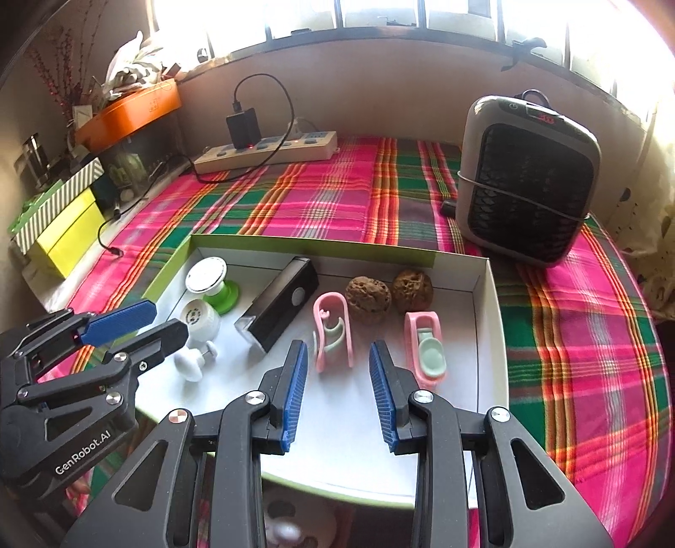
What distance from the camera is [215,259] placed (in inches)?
7.04

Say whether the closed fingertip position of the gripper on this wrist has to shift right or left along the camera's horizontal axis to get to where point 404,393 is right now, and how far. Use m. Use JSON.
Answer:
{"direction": "right", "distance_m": 0.023}

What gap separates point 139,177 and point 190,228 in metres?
0.299

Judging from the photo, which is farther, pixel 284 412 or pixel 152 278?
pixel 152 278

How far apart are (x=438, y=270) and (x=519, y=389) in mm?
99

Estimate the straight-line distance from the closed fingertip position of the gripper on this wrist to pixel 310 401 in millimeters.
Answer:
36

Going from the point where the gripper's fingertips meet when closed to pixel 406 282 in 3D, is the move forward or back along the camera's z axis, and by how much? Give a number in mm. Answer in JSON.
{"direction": "forward", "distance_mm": 30}

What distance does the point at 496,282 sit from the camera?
180mm

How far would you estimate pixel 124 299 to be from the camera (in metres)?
0.212

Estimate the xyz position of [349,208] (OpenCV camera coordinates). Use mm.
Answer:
(15, -76, 260)

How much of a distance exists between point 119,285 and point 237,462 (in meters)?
0.293

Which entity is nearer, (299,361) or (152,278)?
(299,361)

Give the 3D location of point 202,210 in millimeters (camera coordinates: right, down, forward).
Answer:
(-175, -94, 300)

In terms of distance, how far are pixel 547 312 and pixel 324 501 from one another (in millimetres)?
199

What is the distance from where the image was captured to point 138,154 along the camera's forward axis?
369 millimetres

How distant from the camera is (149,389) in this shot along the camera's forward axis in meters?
0.144

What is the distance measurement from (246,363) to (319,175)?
0.249m

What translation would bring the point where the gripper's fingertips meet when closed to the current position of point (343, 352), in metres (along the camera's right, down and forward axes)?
(0.004, 0.006, 0.026)

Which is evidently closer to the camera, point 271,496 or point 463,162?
point 271,496

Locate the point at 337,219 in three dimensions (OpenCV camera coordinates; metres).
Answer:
(0.002, -0.062, 0.249)

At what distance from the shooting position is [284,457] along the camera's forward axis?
11.7 cm

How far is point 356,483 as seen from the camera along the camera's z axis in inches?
4.12

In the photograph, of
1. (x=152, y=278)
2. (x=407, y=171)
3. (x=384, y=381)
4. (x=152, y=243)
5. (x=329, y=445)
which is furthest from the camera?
(x=407, y=171)

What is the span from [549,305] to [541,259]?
39mm

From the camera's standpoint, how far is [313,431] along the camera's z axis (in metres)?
0.126

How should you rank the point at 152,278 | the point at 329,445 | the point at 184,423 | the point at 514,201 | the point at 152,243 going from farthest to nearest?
the point at 152,243
the point at 152,278
the point at 514,201
the point at 329,445
the point at 184,423

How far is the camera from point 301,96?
38.6cm
